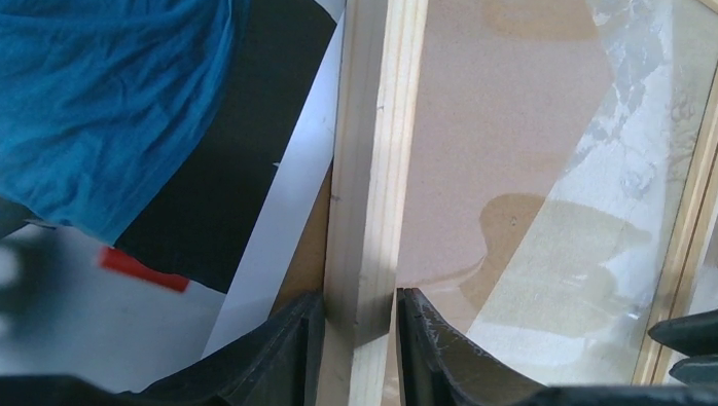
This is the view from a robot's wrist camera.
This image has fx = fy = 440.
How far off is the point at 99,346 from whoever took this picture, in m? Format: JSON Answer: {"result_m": 0.118}
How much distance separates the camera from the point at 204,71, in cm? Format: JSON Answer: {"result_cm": 11.9}
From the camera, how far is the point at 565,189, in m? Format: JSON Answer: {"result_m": 0.229}
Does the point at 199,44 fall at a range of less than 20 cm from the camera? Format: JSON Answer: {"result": true}
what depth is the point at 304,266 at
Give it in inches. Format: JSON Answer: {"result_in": 5.8}
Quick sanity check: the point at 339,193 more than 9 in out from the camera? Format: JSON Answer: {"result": false}
